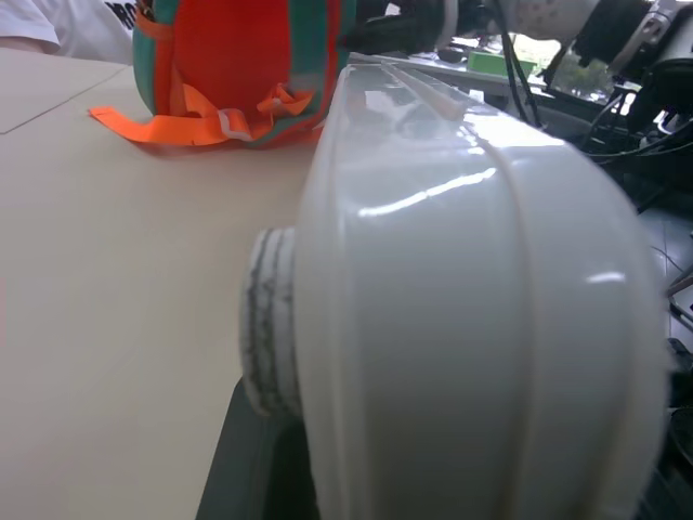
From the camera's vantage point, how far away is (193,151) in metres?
0.394

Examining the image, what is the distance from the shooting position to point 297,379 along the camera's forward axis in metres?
0.051

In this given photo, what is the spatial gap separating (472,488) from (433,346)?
1.8 cm

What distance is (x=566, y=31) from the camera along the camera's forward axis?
33.7cm

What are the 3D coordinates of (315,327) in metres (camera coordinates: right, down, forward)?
(-0.004, 0.008, 0.050)

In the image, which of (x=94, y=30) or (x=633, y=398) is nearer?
(x=633, y=398)

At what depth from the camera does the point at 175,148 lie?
39.3 cm

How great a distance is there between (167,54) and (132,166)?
0.096m

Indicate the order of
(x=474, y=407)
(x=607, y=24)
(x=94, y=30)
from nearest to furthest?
(x=474, y=407), (x=607, y=24), (x=94, y=30)

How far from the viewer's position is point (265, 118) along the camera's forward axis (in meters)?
0.390

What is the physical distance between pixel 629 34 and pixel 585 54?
3.1 cm

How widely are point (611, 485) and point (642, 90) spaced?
1.217 feet

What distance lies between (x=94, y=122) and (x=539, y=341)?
47.6 centimetres

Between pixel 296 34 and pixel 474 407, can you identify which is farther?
pixel 296 34

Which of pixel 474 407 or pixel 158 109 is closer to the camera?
pixel 474 407

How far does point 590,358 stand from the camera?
4.9cm

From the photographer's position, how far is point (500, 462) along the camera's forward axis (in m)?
0.049

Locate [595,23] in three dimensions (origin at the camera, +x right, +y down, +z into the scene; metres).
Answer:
(0.193, -0.185, 0.327)

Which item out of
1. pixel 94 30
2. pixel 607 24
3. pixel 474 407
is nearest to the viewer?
pixel 474 407

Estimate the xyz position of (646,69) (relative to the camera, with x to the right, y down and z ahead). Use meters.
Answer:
(0.230, -0.147, 0.322)

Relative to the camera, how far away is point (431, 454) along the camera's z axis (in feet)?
0.158

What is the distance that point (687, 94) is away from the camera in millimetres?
303

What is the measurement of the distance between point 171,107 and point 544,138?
38.3cm
